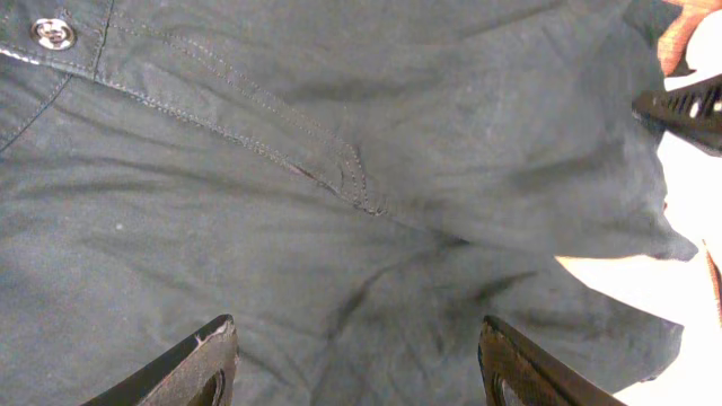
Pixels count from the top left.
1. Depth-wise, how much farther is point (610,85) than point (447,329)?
0.094 meters
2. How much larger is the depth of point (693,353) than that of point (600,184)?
0.058 meters
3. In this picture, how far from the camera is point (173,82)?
0.194 meters
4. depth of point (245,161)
0.208 meters
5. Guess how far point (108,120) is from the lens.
0.182 meters
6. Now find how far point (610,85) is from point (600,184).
0.103 meters
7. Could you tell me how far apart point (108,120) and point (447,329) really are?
0.237 meters
